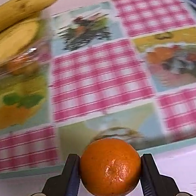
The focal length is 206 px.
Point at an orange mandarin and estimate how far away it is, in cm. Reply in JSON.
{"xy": [111, 172], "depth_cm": 10.2}
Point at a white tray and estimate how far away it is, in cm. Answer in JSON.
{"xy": [193, 178], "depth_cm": 18.5}
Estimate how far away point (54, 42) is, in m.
0.331
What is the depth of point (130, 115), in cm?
22.7
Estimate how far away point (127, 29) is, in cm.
31.6
